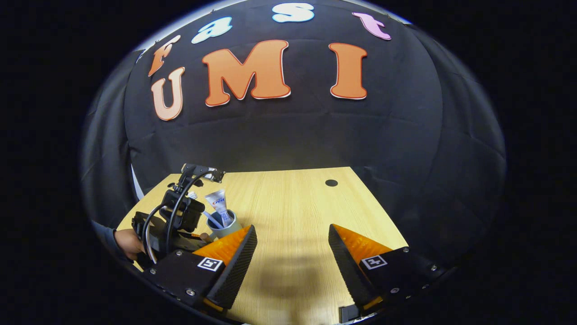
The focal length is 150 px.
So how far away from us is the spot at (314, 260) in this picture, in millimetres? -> It's 285 millimetres away.
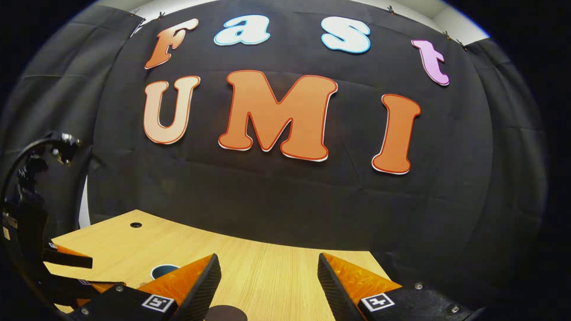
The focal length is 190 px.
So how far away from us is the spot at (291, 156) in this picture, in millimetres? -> It's 579 millimetres away.
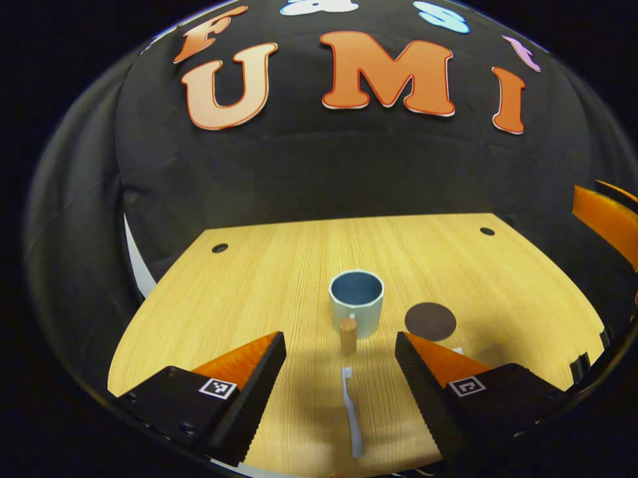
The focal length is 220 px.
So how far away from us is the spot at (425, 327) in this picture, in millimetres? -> It's 256 millimetres away.
